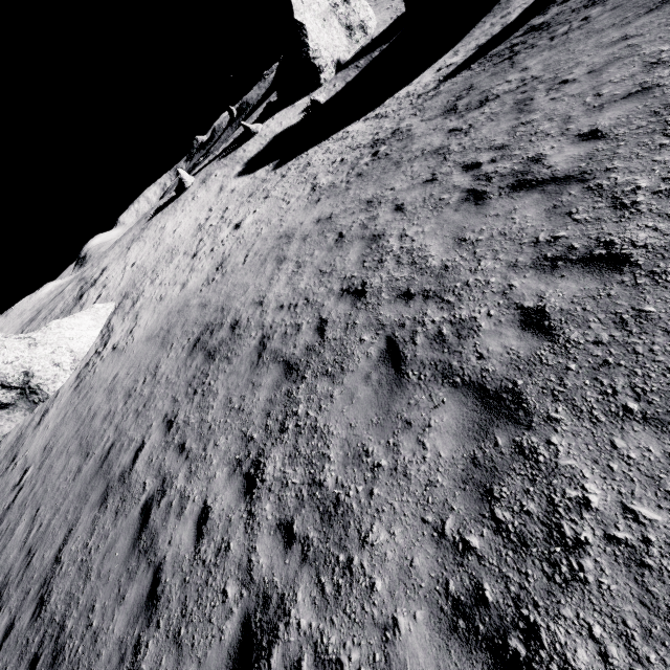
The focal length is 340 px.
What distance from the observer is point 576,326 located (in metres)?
3.69

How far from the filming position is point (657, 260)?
3557 mm

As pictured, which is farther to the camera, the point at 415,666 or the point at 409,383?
the point at 409,383

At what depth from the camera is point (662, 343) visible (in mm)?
3062

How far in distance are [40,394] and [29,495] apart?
759 centimetres

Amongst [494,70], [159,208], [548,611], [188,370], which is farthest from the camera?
[159,208]

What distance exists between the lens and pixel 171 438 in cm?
800

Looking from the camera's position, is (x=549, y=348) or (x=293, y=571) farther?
(x=293, y=571)

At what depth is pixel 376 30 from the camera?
37781 millimetres

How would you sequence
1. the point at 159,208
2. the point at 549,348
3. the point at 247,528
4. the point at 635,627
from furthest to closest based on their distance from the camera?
the point at 159,208 > the point at 247,528 > the point at 549,348 > the point at 635,627

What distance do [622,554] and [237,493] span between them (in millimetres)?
4840

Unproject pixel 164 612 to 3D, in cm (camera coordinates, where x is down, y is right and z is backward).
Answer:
(396, -243, -478)

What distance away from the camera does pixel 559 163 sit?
5.77 metres

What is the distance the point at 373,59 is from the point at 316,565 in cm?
4303

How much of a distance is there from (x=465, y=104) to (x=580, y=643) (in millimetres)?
14254

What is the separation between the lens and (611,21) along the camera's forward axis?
854 cm

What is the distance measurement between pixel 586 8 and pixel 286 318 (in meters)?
13.8

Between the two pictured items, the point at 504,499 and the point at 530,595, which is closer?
the point at 530,595

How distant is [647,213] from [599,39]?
7743mm

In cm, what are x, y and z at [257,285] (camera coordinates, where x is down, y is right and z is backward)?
(-169, -265, -1140)

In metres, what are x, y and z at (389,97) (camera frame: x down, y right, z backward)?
(-16.64, 3.86, -23.52)

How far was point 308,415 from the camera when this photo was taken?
560 centimetres

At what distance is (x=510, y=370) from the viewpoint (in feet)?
12.7
